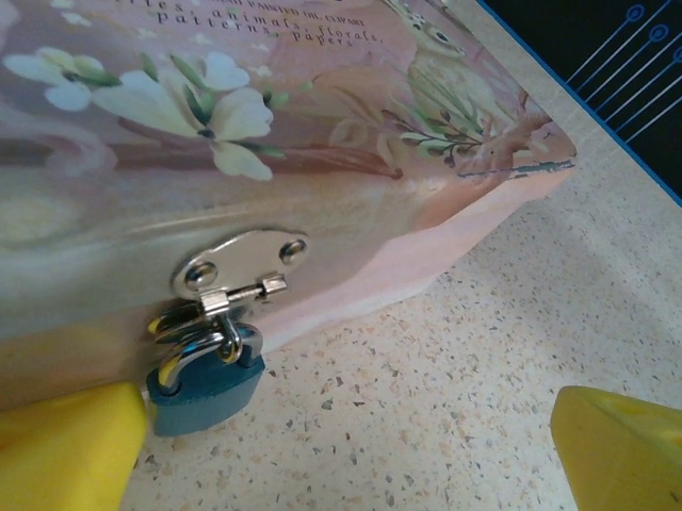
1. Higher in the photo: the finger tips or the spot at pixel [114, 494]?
The finger tips
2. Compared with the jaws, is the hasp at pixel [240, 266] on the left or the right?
Left
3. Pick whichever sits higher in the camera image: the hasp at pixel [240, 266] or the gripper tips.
The hasp at pixel [240, 266]
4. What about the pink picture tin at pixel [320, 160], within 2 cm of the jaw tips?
No
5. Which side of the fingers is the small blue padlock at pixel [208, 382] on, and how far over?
30 mm left
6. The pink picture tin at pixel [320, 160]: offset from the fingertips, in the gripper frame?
5 mm left, 54 mm up and 5 mm forward
